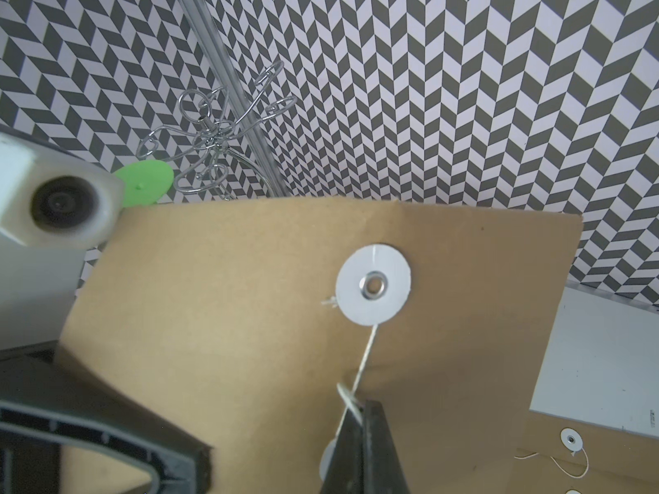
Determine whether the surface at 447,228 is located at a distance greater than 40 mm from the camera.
yes
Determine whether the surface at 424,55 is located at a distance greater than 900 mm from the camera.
no
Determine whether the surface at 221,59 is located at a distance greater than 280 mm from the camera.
yes
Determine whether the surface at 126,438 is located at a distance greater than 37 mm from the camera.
yes
